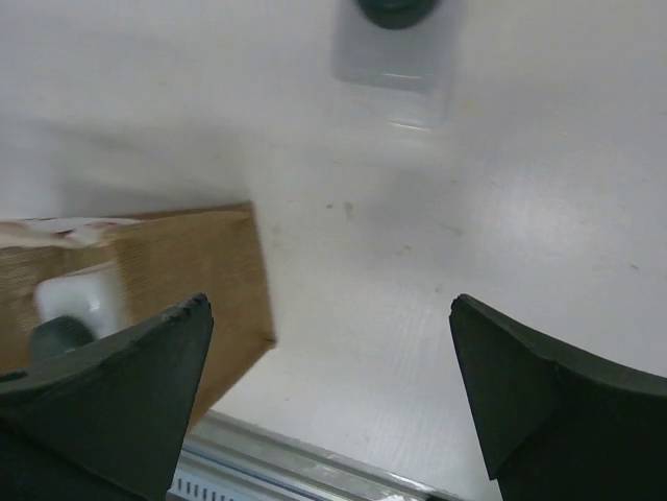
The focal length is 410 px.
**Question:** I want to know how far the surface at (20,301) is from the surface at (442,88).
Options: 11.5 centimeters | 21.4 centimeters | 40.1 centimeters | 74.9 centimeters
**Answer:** 40.1 centimeters

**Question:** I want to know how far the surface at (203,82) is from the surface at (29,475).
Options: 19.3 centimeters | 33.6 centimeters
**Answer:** 33.6 centimeters

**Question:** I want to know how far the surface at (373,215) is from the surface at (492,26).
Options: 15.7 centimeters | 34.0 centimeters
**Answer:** 15.7 centimeters

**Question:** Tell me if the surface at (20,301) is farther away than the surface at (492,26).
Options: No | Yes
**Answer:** Yes

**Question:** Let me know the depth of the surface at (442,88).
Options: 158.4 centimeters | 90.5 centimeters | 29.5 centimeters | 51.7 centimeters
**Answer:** 29.5 centimeters

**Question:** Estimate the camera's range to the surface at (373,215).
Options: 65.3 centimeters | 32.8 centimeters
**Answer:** 32.8 centimeters

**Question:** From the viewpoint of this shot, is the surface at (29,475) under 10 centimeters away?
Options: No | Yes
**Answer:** Yes

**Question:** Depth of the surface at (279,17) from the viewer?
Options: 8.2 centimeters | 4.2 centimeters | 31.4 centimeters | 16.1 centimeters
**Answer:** 31.4 centimeters

